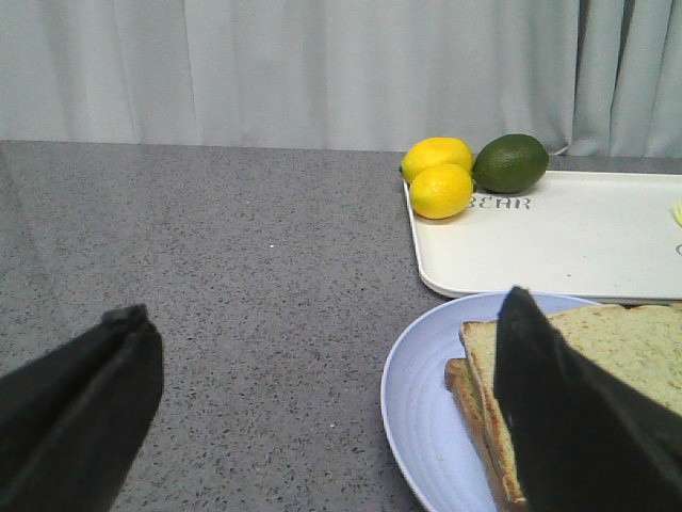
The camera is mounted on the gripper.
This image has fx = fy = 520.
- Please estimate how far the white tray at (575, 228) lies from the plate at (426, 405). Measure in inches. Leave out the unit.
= 12.2
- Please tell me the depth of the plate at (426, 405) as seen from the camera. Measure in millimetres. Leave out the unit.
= 331
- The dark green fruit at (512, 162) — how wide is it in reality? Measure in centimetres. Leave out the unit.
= 8.1
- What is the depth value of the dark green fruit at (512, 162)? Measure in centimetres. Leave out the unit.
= 58.6
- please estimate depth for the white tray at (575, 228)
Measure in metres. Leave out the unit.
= 0.547
